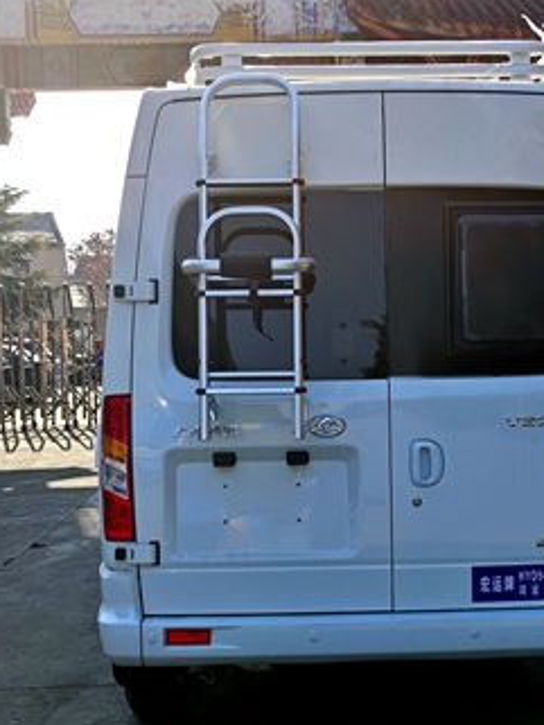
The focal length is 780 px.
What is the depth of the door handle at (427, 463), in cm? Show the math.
Edges: (427, 439), (427, 487)
Physical size ~ 16.1 cm
Size in pixels = 487 - 439 = 48 px
Depth = focal length * physical size / size in pixels = 780 * 16.1 / 48 = 261.6 cm
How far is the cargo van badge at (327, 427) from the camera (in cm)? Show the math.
Edges: (307, 426), (346, 426)
Physical size ~ 13.2 cm
Size in pixels = 346 - 307 = 39 px
Depth = focal length * physical size / size in pixels = 780 * 13.2 / 39 = 264.0 cm
